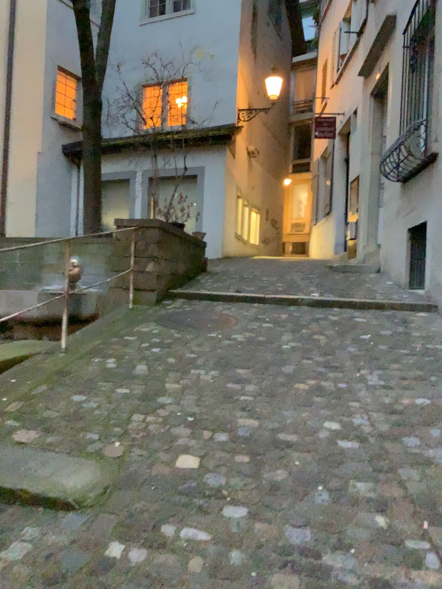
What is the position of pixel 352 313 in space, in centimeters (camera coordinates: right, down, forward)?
(127, 24, 471)

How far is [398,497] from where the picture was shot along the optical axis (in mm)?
1992

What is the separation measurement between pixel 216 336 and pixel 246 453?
1.75 meters

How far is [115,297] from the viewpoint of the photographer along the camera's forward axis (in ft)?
16.1

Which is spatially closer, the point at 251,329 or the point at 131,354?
the point at 131,354

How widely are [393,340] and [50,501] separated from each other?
2.93 meters

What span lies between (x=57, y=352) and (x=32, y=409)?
0.93 meters

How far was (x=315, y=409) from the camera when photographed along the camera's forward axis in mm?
2727

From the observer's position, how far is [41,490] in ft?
6.33

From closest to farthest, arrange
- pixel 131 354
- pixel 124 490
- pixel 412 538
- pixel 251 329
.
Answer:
pixel 412 538 < pixel 124 490 < pixel 131 354 < pixel 251 329

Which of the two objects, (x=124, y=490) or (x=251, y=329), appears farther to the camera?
(x=251, y=329)

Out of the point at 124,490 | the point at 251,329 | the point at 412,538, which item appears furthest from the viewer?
the point at 251,329

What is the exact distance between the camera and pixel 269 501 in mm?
1922

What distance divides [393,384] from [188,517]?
1.77 meters

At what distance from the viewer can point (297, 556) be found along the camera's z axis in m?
1.65

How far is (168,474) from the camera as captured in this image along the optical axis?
6.80 ft

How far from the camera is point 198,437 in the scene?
7.76ft

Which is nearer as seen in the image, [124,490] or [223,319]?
[124,490]

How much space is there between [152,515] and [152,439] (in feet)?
1.73

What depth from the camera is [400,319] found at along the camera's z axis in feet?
14.7

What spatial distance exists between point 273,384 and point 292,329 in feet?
4.06

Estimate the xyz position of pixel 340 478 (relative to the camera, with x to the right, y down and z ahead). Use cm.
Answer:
(52, 82, 210)

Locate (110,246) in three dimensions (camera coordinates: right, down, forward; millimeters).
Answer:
(-1100, -421, 4930)
